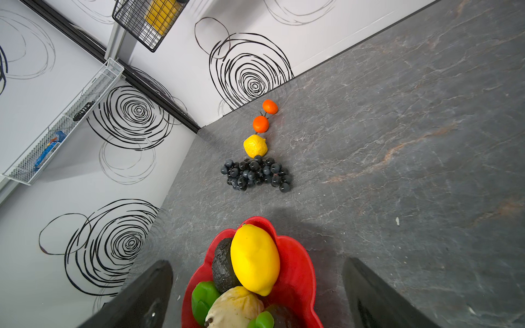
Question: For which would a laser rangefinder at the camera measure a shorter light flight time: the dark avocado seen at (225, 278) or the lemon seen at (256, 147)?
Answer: the dark avocado

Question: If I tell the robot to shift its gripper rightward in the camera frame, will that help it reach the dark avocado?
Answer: no

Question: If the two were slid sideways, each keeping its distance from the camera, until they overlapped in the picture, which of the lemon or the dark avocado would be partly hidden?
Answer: the lemon

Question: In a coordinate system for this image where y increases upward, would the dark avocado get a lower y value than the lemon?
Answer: yes

